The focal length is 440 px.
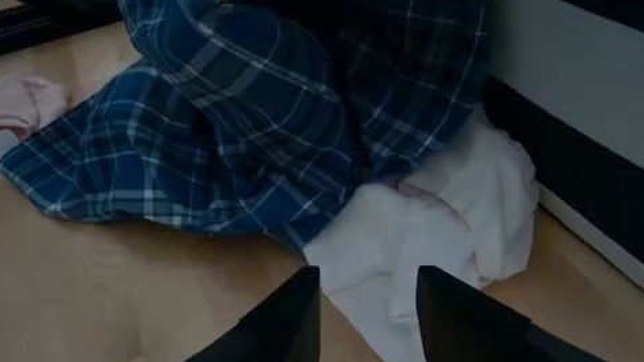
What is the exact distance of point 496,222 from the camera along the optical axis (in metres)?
0.235

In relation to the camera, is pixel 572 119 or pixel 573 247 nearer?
pixel 572 119

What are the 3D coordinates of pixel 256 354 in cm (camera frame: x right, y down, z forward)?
(-0.9, 2.5, 6.2)

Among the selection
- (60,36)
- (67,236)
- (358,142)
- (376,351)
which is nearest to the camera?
(376,351)

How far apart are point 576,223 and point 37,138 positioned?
0.413 metres

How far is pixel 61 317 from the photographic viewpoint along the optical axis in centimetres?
27.4

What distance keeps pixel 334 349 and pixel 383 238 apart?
7.0 centimetres

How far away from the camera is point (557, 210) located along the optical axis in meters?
0.290

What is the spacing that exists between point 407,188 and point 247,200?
0.099 m

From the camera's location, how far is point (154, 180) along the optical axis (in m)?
0.290

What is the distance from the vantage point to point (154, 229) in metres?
0.320

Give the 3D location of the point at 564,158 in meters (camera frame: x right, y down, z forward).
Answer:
(0.142, -0.013, 0.259)

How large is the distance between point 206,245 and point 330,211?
9.4 cm

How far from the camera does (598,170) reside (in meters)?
0.240

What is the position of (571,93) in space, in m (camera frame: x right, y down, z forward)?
(0.130, -0.046, 0.231)

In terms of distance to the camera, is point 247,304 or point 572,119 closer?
point 572,119

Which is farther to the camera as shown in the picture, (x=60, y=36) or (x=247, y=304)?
(x=60, y=36)

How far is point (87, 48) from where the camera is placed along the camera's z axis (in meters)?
0.511

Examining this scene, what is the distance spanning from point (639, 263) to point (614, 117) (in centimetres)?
9.4

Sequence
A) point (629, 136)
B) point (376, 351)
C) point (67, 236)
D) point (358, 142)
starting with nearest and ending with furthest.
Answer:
point (629, 136) → point (376, 351) → point (358, 142) → point (67, 236)

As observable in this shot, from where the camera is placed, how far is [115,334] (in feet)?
0.867

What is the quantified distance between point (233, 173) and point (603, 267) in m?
0.241

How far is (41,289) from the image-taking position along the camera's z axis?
29.1cm
